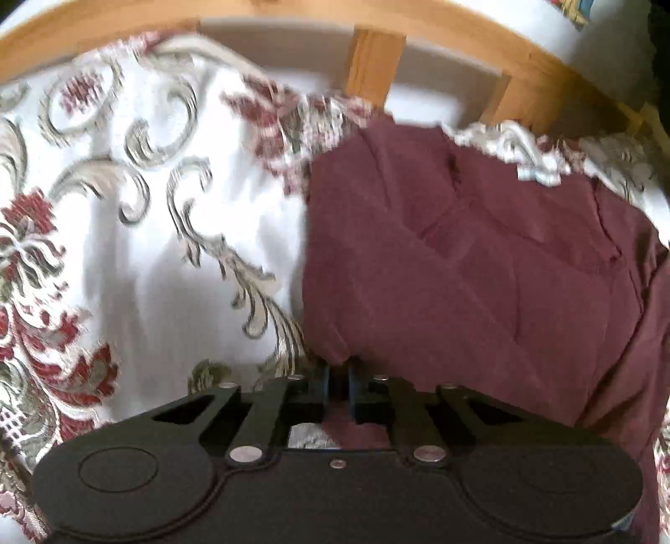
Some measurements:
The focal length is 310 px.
Pixel (465, 243) is at a depth of 199mm.
Subtracting the depth of pixel (439, 238) from that of pixel (578, 187) gives 55mm.
The camera is separated from pixel (522, 243) by 211mm.
Of pixel (525, 120) and pixel (424, 26), the shallower in depth is pixel (424, 26).
Pixel (176, 87) has a depth from the camera of 169mm.
